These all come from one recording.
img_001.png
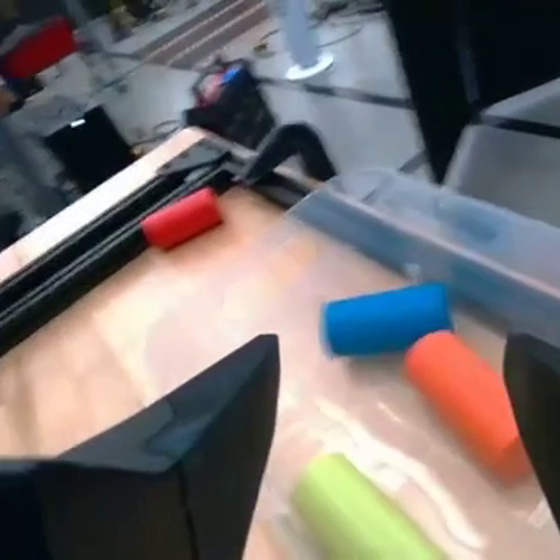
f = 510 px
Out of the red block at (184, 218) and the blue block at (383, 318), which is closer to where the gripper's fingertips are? The blue block
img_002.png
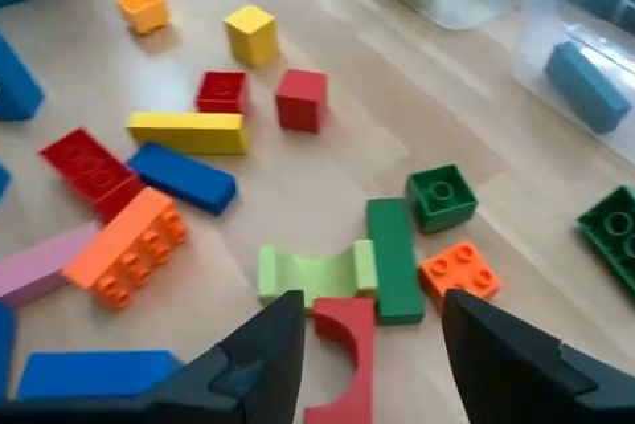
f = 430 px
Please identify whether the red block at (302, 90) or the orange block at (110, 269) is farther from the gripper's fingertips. The red block
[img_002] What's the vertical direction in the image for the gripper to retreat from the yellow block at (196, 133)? Down
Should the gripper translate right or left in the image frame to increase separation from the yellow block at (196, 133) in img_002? Right
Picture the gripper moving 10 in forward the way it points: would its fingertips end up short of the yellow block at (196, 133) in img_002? No
